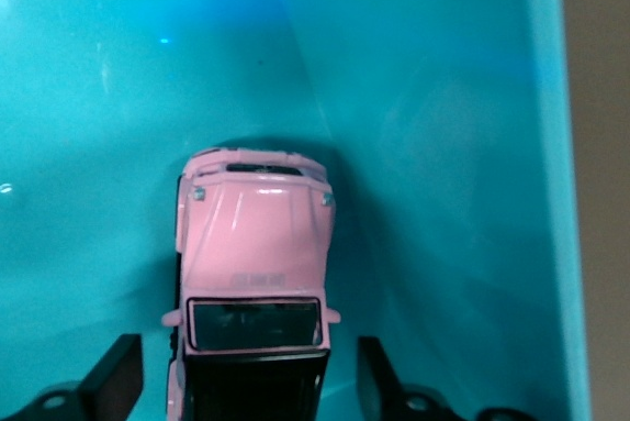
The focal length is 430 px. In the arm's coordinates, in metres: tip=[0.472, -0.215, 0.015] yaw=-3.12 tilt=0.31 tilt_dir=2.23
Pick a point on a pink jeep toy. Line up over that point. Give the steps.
Pink jeep toy: pixel (250, 318)
Going straight down, the gripper lands at: (253, 351)
Offset right in the picture ≈ -0.003 m
Offset up in the picture ≈ 0.032 m
Picture right, in the arm's axes = (cos(yaw), sin(yaw)) = (cos(-3.12), sin(-3.12)) = (-1.000, -0.022)
Picture up, in the arm's axes = (-sin(yaw), cos(yaw)) = (0.022, -1.000)
Move = offset right × picture right + offset up × picture up = -0.003 × (-1.000, -0.022) + 0.032 × (0.022, -1.000) = (0.004, -0.032) m
Target = tip + move = (0.472, -0.215) + (0.004, -0.032) = (0.476, -0.247) m
Length of the move = √(0.004² + (-0.032)²) = 0.032 m
Lined up already (within 0.02 m)? 0.032 ≥ 0.02, so no
